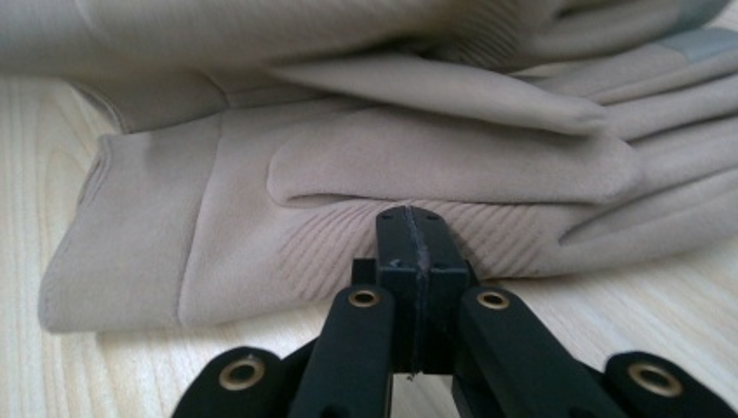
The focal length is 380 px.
Judging by eye, point (655, 309) is 4.0 in from the camera.
The depth of point (641, 272) is 4.0 in.
The camera's distance to point (538, 305) comes out to 3.6 in.
Of point (331, 147) and point (505, 239), the camera is closer to point (505, 239).
Point (134, 218) is at a depth of 4.9 in.
The distance separating point (505, 239) and point (655, 309) is roughly 1.9 in.
Point (227, 248) and point (134, 218) sit about 1.6 in from each other.
